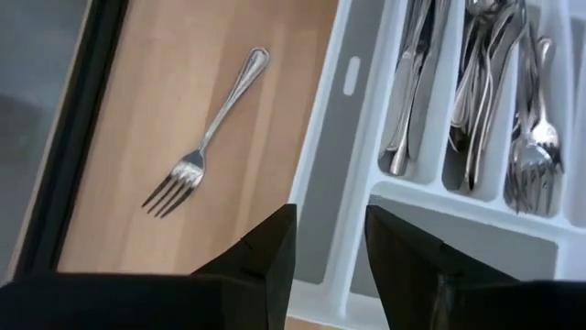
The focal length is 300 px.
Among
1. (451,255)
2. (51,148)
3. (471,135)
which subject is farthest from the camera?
(471,135)

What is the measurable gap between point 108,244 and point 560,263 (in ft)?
1.451

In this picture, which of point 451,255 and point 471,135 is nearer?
point 451,255

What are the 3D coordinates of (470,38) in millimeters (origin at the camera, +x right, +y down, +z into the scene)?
(178, -131, 298)

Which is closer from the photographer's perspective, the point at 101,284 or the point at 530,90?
the point at 101,284

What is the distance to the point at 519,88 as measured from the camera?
0.288 m

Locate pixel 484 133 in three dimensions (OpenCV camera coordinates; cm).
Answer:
(18.3, -3.4, 28.4)

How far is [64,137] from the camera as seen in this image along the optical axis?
25.8cm

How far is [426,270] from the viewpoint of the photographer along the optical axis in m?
0.063

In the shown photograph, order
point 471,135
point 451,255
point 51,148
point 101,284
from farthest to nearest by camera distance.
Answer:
1. point 471,135
2. point 51,148
3. point 451,255
4. point 101,284

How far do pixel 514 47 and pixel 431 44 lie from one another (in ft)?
0.251

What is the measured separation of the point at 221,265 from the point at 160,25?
1.011 feet

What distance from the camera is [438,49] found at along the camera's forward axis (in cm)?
30.4

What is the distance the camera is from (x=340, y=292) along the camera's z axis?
25.5cm

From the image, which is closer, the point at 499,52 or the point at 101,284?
the point at 101,284

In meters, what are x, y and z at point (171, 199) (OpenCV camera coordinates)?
(-0.116, 0.029, 0.276)

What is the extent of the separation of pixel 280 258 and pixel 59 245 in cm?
27.9

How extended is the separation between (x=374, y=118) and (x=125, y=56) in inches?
9.76

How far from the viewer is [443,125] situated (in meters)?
0.270

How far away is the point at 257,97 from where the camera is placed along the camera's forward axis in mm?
297

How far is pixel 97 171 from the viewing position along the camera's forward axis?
273mm

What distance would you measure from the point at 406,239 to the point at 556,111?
1.060 feet

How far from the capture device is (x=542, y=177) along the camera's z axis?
0.267 metres
